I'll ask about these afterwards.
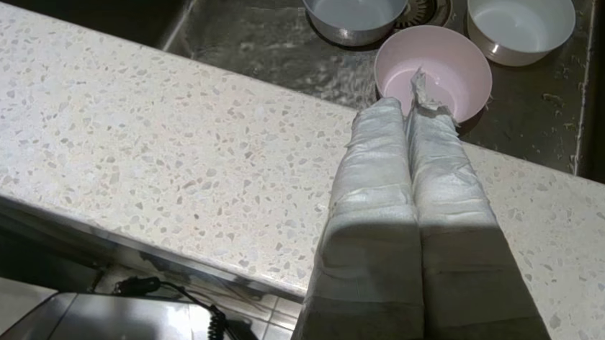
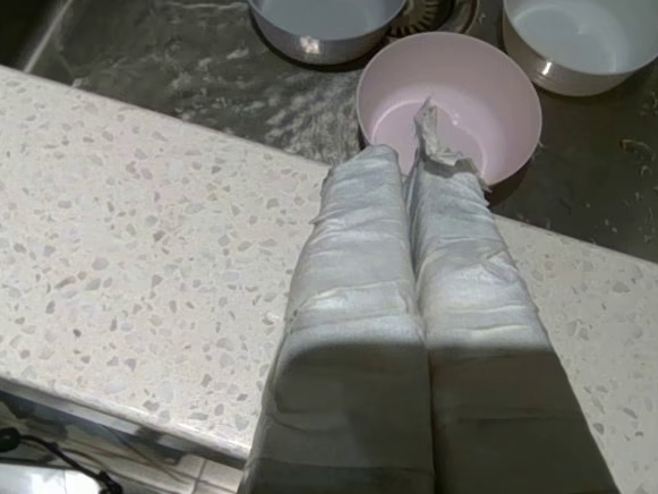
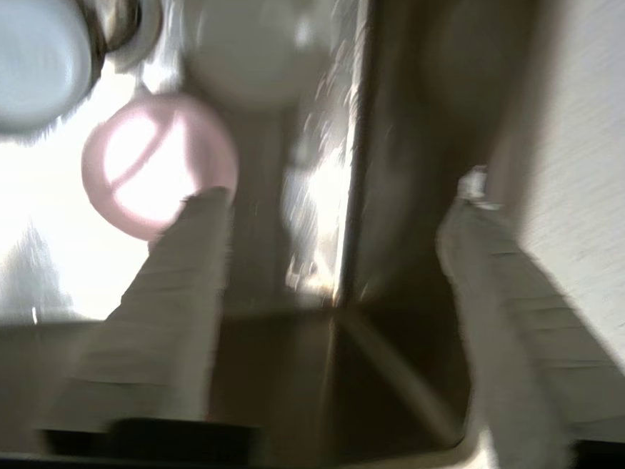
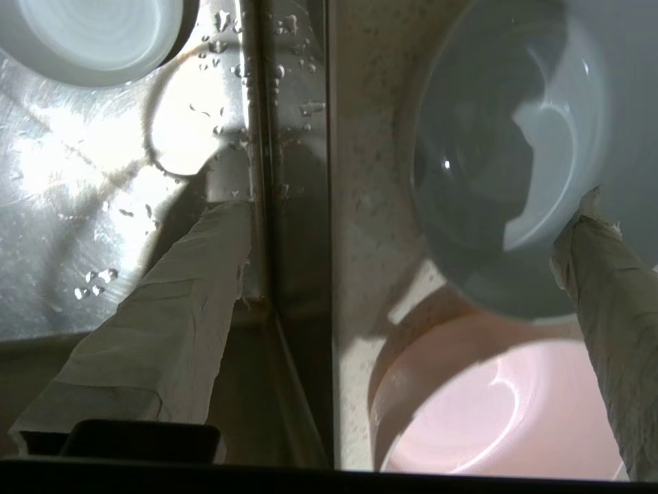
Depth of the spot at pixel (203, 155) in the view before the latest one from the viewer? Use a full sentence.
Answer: Looking through the camera, the spot at pixel (203, 155) in the view before the latest one is about 41.4 cm away.
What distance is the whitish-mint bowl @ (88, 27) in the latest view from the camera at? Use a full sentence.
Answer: From where the picture was taken, the whitish-mint bowl @ (88, 27) in the latest view is about 32.6 cm away.
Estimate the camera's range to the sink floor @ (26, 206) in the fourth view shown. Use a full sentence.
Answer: The estimated depth of the sink floor @ (26, 206) in the fourth view shown from the camera is 35.5 cm.
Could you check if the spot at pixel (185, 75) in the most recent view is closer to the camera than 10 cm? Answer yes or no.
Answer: No
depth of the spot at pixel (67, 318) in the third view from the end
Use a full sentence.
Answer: The depth of the spot at pixel (67, 318) in the third view from the end is 22.0 cm.
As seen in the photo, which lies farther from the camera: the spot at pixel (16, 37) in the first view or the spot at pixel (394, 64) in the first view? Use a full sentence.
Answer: Between the spot at pixel (394, 64) in the first view and the spot at pixel (16, 37) in the first view, the one that lies farther from the camera is the spot at pixel (394, 64) in the first view.
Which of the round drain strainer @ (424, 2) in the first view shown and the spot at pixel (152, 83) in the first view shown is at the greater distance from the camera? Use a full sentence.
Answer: Between the round drain strainer @ (424, 2) in the first view shown and the spot at pixel (152, 83) in the first view shown, the greater distance from the camera belongs to the round drain strainer @ (424, 2) in the first view shown.
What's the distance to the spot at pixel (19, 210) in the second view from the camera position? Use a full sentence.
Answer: The scene depth at the spot at pixel (19, 210) in the second view is 23.1 cm.
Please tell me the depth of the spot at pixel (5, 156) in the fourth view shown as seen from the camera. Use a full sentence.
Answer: The distance from the camera to the spot at pixel (5, 156) in the fourth view shown comes out to 34.2 cm.
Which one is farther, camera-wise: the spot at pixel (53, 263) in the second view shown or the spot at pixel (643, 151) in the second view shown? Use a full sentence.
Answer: Between the spot at pixel (53, 263) in the second view shown and the spot at pixel (643, 151) in the second view shown, the greater distance from the camera belongs to the spot at pixel (643, 151) in the second view shown.
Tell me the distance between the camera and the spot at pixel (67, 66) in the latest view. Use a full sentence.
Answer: Measured from the camera, the spot at pixel (67, 66) in the latest view is 32.6 cm away.
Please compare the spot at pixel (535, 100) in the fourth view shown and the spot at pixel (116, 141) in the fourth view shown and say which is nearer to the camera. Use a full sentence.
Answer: Between the spot at pixel (116, 141) in the fourth view shown and the spot at pixel (535, 100) in the fourth view shown, the nearer to the camera turns out to be the spot at pixel (535, 100) in the fourth view shown.
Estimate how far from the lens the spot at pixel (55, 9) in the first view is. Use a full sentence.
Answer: Relative to the camera, the spot at pixel (55, 9) in the first view sits at a depth of 39.1 cm.
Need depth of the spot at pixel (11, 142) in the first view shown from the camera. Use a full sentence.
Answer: The distance from the camera to the spot at pixel (11, 142) in the first view shown comes out to 24.3 cm.
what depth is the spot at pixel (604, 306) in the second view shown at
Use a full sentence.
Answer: The spot at pixel (604, 306) in the second view shown sits 23.3 cm from the camera.
